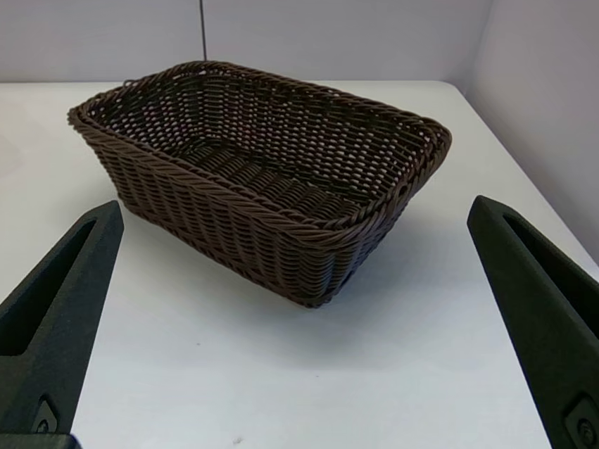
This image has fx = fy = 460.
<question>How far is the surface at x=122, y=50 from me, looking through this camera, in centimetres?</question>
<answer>Roughly 66.4 cm.</answer>
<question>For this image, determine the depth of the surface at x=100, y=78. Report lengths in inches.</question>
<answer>Approximately 27.2 in.</answer>
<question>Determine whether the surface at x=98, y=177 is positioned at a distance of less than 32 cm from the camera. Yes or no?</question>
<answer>No.</answer>
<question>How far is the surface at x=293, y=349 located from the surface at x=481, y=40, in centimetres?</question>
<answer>It comes to 58.1 cm.</answer>
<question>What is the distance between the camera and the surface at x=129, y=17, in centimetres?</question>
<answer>Estimated at 63.5 cm.</answer>
